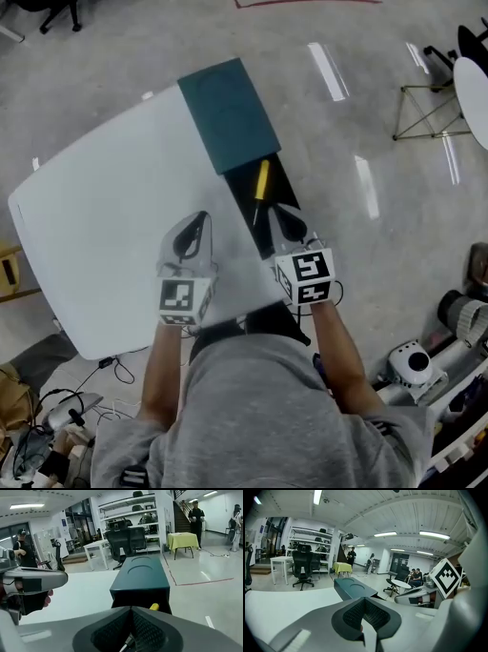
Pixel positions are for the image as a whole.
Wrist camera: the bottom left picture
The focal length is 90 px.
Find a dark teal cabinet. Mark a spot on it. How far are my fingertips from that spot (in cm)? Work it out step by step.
Where the fingertips would meet: pixel (126, 606), depth ≈ 10.7 cm
Dark teal cabinet: pixel (141, 574), depth ≈ 27.1 cm
Ahead = object depth − fingertip depth = 27.1 − 10.7 = 16.4 cm
Right of the fingertips ≈ 3.5 cm
Down from the fingertips ≈ -2.0 cm
Distance = √(ahead² + right² + down²) = √(16.4² + 3.5² + (-2.0)²) = 16.9 cm
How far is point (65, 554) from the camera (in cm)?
428.5
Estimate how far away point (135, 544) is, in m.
2.372
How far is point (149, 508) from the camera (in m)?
2.617
